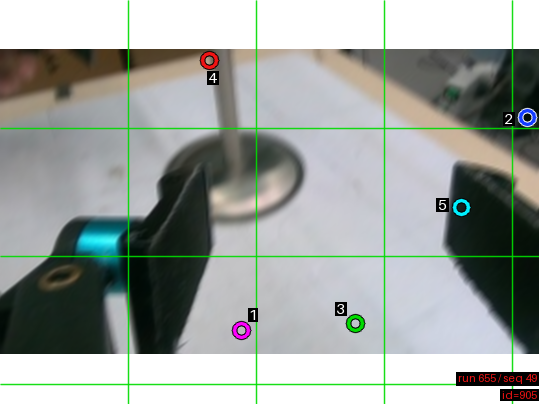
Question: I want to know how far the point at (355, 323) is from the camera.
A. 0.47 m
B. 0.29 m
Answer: B

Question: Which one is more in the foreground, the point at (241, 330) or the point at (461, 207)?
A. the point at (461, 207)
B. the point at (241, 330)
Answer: A

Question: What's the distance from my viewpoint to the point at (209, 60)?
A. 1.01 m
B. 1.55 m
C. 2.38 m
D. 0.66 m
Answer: D

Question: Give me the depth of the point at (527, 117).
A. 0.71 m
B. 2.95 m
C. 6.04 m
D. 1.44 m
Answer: D

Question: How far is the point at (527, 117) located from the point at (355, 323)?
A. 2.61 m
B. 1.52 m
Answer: B

